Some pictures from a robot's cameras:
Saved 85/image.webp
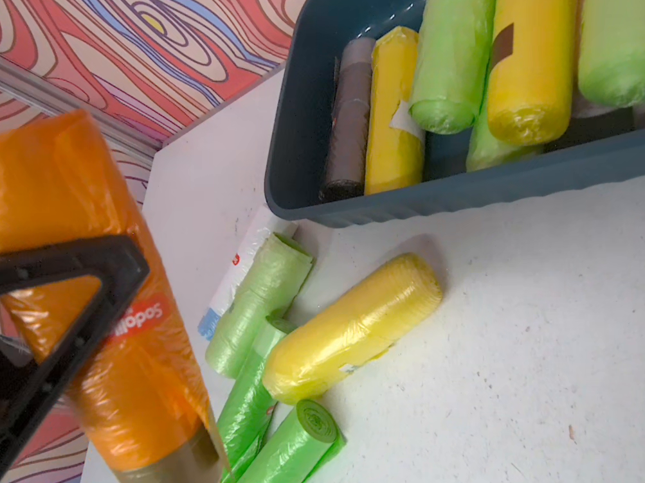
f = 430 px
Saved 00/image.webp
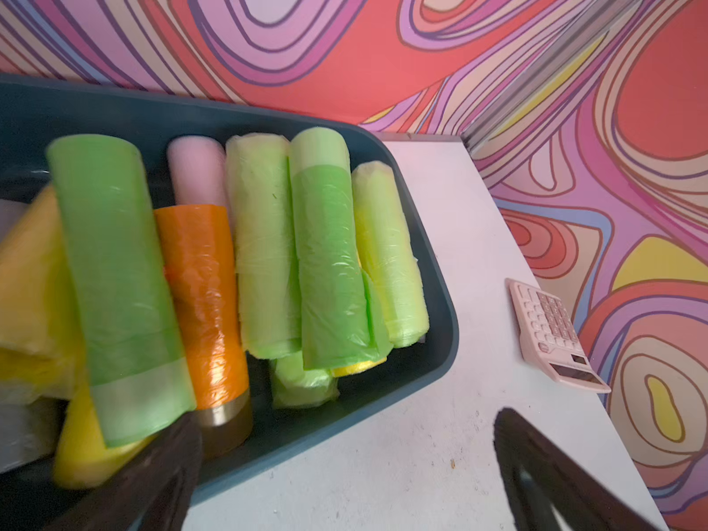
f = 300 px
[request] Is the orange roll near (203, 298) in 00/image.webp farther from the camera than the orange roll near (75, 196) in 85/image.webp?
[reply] yes
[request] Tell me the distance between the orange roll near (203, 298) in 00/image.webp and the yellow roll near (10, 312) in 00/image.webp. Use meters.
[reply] 0.082
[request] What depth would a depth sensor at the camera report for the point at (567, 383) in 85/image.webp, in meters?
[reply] 0.244
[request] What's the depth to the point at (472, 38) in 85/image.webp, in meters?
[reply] 0.282
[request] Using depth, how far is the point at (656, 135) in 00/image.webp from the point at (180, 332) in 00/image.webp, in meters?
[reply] 0.603
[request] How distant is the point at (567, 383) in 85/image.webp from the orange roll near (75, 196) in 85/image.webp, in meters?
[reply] 0.263
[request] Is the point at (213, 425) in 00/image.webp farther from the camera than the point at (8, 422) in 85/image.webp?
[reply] yes
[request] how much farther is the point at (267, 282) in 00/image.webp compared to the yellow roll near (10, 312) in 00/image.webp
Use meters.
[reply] 0.065
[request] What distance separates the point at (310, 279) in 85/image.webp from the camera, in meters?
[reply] 0.438
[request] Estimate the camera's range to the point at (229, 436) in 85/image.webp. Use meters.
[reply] 0.390
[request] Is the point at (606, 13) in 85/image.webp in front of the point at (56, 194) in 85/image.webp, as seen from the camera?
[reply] no
